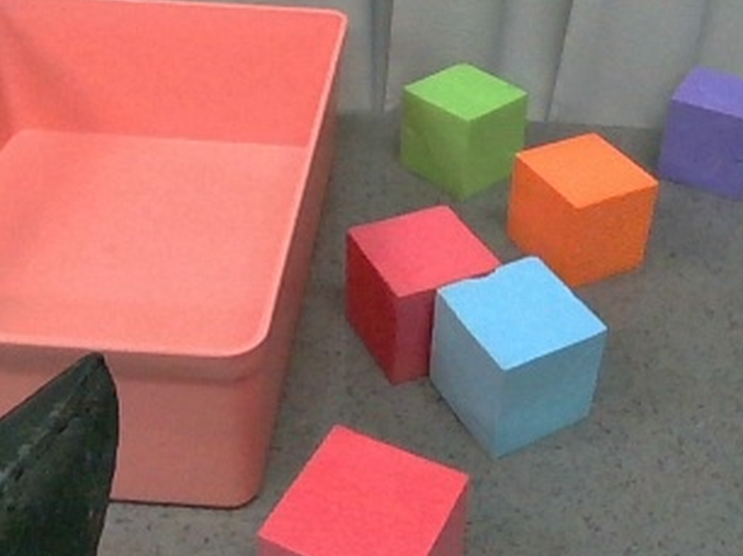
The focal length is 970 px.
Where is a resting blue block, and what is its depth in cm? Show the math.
Pixel: (515, 341)
Endpoints: (438, 388), (594, 314)
Span in the image = sqrt((594 - 438)^2 + (388 - 314)^2) = 173 px
Physical span ≈ 8.4 cm
Distance = focal length * physical span / span in the image = 970 * 8.4 / 173 = 47.1 cm
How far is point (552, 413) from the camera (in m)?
0.456
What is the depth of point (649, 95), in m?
0.710
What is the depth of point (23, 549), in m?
0.079
